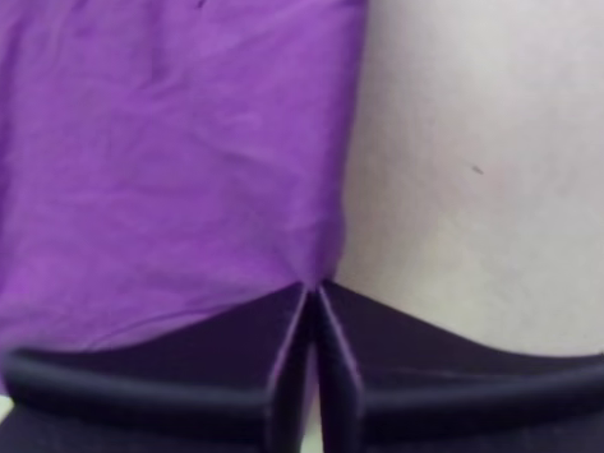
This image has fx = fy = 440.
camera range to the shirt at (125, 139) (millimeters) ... 143
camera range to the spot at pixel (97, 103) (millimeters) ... 146
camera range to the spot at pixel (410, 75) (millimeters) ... 133
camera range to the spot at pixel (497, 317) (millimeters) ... 136
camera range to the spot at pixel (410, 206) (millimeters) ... 139
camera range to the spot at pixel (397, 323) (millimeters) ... 71
